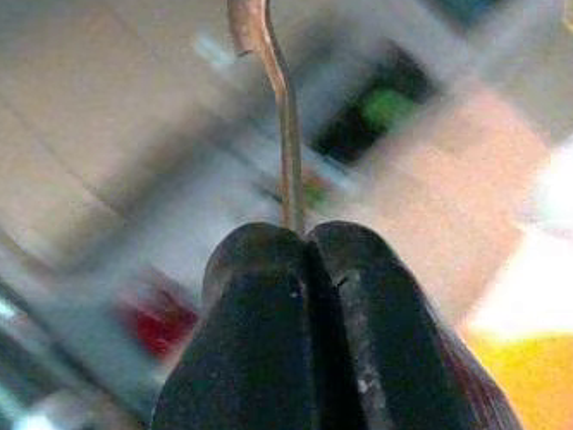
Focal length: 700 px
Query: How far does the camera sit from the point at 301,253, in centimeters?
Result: Looks like 8.5 cm.
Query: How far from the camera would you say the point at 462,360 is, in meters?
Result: 0.068 m, roughly.
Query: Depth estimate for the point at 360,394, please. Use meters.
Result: Depth: 0.064 m.
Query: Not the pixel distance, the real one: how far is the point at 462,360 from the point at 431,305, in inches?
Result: roughly 0.3 in
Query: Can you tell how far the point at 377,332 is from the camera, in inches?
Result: 2.7 in.
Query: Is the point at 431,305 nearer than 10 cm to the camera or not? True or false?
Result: True.
